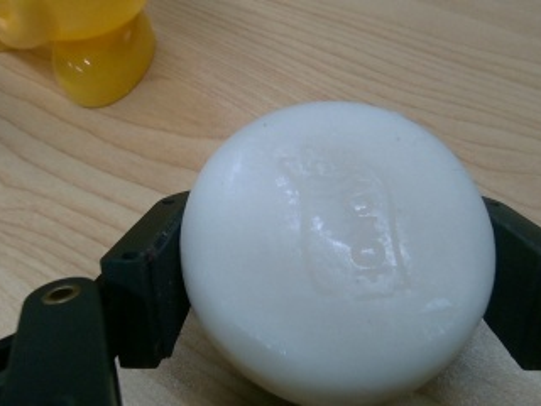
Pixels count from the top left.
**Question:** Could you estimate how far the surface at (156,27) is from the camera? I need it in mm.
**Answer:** 165 mm

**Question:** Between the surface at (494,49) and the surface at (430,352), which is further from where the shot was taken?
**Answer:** the surface at (494,49)

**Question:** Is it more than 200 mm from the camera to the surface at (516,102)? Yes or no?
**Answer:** no

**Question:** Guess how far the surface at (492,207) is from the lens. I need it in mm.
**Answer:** 84 mm

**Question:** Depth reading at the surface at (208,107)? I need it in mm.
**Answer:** 140 mm

